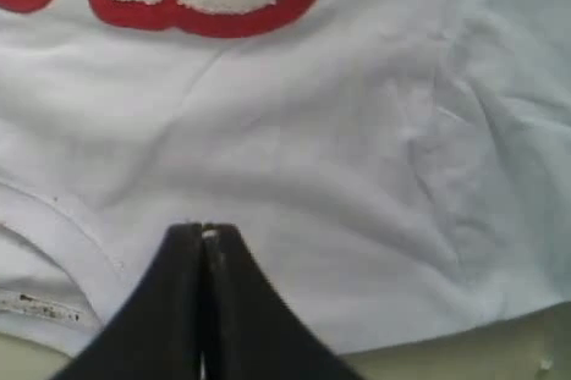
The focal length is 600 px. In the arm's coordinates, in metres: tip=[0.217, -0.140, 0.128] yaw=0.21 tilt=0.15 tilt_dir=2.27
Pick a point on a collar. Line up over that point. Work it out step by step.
Collar: at (31, 221)
Spot straight below the gripper: (227, 110)
Gap right in the image ≈ -0.089 m
Gap up in the image ≈ -0.054 m
Image right, in the arm's axes = (cos(yaw), sin(yaw)) = (cos(0.21), sin(0.21)) = (0.978, 0.208)
Image up, in the arm's axes = (-sin(yaw), cos(yaw)) = (-0.208, 0.978)
Move = gap right * image right + gap up * image up = -0.089 * (0.978, 0.208) + (-0.054) * (-0.208, 0.978) = (-0.076, -0.071) m
Target = tip + move = (0.217, -0.140) + (-0.076, -0.071) = (0.141, -0.211) m
Length of the move = sqrt((-0.076)^2 + (-0.071)^2) = 0.104 m
Already lined up (within 0.02 m)? 0.104 >= 0.02, so no
